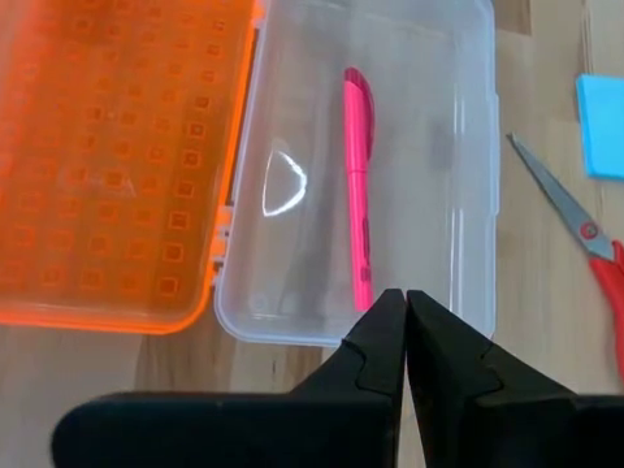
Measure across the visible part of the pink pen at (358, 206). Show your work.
Physical size ≈ 14.1 cm
Edges: (358, 70), (358, 310)
Size in the image = 310 - 70 = 240 px
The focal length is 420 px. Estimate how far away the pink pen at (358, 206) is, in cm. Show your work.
Distance = focal length · physical size / size in the image = 420 · 14.1 / 240 = 24.7 cm
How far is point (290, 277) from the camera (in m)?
0.22
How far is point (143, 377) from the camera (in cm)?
19.9
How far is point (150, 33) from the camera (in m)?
0.24
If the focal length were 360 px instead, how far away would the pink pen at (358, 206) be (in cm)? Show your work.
Distance = focal length · physical size / size in the image = 360 · 14.1 / 240 = 21.1 cm
